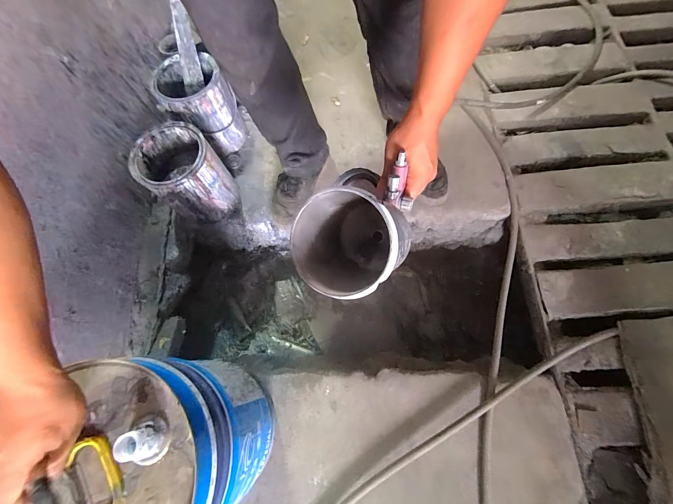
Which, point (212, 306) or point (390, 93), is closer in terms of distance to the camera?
point (390, 93)

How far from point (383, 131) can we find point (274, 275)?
55.3 centimetres

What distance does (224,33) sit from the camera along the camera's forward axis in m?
0.420

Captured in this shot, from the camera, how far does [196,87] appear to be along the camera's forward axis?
772mm

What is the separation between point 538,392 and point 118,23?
1.350 meters

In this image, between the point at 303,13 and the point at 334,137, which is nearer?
the point at 334,137

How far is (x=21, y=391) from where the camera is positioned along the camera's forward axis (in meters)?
0.255

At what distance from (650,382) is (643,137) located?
2.167 ft

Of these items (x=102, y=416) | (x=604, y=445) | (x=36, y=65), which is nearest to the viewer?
(x=102, y=416)

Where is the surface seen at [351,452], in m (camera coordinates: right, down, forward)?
(0.030, 0.413, 0.613)

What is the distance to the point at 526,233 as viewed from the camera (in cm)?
76.0

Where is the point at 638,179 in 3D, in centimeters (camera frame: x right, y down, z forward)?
(79.5, -19.1, 78.6)

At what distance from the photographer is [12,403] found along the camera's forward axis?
0.257 metres

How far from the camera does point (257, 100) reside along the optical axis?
0.556m

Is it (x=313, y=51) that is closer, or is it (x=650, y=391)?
(x=650, y=391)

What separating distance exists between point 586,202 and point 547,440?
592 mm

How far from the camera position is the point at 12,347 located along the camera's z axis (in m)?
0.244

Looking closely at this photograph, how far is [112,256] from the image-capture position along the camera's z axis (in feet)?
2.221

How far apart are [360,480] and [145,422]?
0.460m

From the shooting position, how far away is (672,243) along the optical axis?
0.751m

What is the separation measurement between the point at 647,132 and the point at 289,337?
1.198m

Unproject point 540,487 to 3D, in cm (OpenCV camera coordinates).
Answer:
(39.7, 46.0, 58.0)

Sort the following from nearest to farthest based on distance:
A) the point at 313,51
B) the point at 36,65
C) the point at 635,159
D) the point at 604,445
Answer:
the point at 36,65
the point at 604,445
the point at 635,159
the point at 313,51
